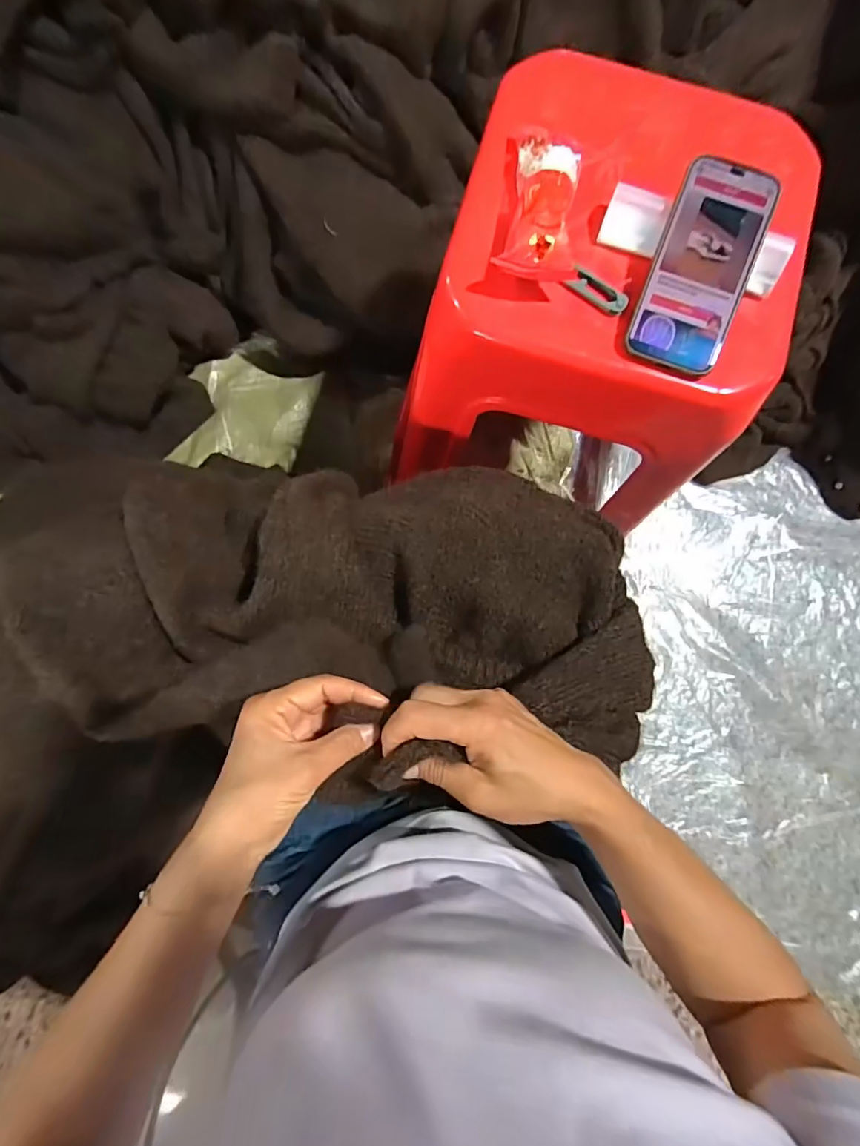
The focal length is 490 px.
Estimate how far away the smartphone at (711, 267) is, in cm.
39.5
